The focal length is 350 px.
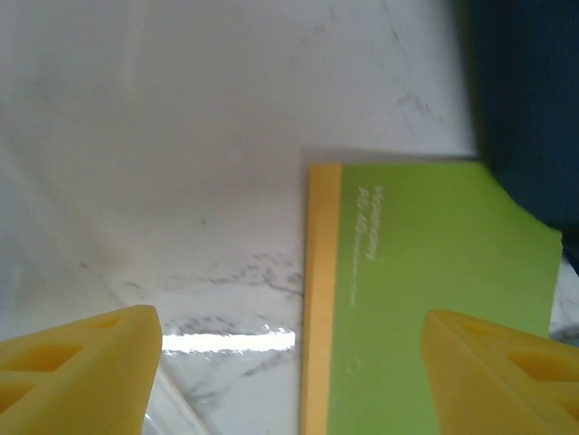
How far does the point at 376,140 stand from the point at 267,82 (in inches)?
1.87

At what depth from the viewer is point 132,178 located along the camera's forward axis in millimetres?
103

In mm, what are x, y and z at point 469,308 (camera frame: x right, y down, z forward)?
(89, 45, 170)

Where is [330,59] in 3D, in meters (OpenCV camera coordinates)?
(0.015, -0.054, 0.120)

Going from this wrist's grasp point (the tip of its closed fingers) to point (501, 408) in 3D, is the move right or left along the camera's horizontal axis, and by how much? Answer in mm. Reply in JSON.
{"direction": "right", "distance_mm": 36}

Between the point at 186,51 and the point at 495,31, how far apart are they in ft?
0.361

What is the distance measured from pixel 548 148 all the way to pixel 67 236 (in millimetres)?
169

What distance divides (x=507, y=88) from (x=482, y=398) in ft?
0.384

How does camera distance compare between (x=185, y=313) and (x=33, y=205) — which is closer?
(x=33, y=205)

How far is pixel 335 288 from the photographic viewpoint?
13.7 cm

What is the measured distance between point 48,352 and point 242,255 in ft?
0.204

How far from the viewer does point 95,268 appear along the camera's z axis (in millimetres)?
104

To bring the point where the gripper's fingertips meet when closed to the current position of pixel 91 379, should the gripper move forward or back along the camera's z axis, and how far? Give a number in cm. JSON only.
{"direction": "back", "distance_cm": 3.0}

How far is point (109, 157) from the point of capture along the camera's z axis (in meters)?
0.100

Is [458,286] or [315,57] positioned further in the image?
[458,286]

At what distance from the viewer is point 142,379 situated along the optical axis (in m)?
0.086

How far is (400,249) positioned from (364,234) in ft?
0.067

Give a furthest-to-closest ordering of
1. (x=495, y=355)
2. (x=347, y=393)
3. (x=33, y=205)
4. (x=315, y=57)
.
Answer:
(x=347, y=393) > (x=315, y=57) > (x=33, y=205) > (x=495, y=355)

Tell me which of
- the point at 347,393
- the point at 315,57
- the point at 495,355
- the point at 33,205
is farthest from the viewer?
the point at 347,393

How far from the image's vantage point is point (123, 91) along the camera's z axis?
0.098 metres

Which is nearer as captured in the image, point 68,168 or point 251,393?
point 68,168

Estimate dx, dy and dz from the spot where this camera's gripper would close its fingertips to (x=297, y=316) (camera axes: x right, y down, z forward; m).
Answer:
(0.003, 0.009, 0.040)

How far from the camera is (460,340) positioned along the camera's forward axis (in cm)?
7.4

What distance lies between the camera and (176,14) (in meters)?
0.099

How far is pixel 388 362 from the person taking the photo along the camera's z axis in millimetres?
155

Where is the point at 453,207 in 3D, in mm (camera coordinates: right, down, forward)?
(72, -4, 153)

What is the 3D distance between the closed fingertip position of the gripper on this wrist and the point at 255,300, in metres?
0.034
